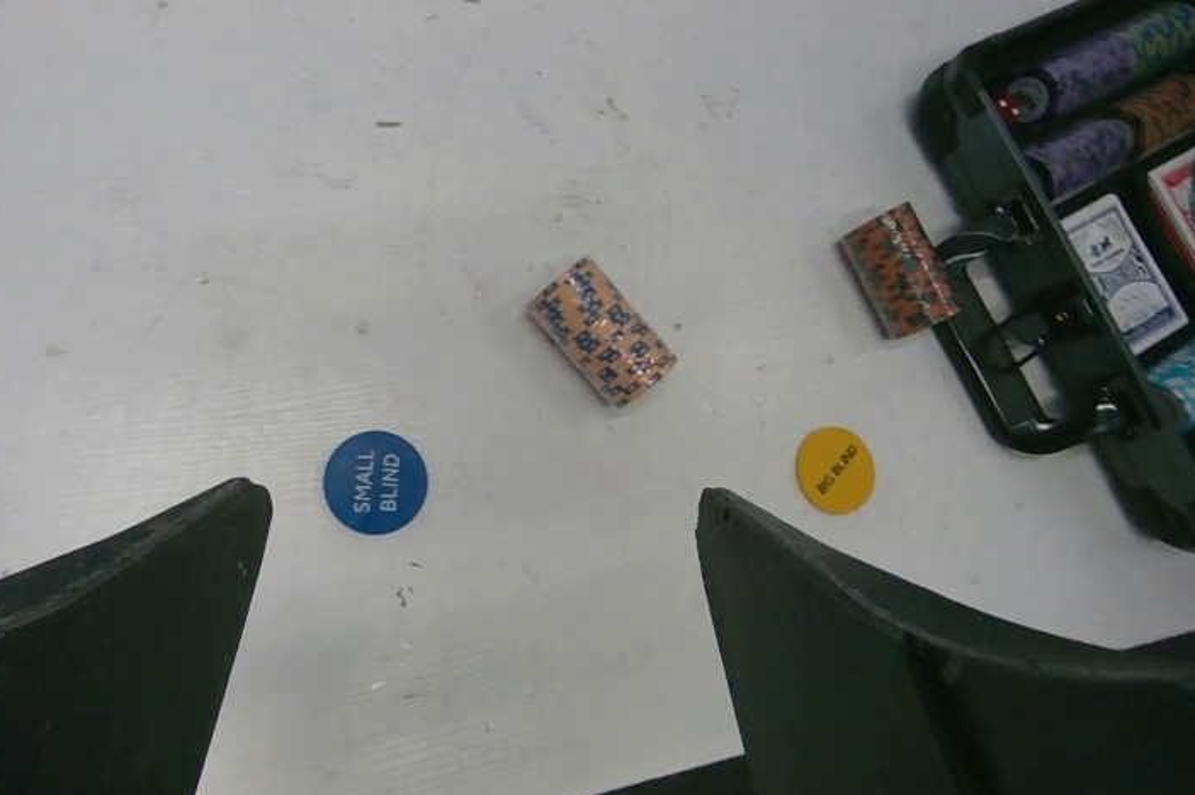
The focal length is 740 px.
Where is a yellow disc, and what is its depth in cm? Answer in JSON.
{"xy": [835, 459], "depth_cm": 40.5}
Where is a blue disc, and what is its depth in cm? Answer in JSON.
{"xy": [374, 474], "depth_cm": 34.9}
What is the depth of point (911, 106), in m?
0.46
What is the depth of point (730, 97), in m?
0.43
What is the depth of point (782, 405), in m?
0.41
